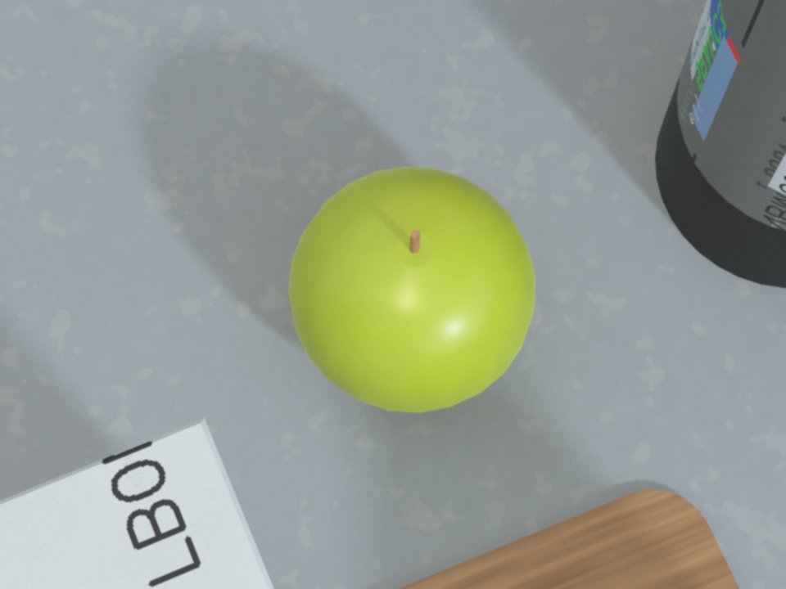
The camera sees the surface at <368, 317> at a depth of 0.43 m.
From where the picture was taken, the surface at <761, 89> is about 0.40 m away.
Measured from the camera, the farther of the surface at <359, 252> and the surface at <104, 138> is the surface at <104, 138>.
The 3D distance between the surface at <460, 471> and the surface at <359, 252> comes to 0.08 m.
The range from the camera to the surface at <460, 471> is 0.47 m.
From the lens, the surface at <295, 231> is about 0.50 m away.
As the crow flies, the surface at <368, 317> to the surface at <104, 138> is 0.12 m.
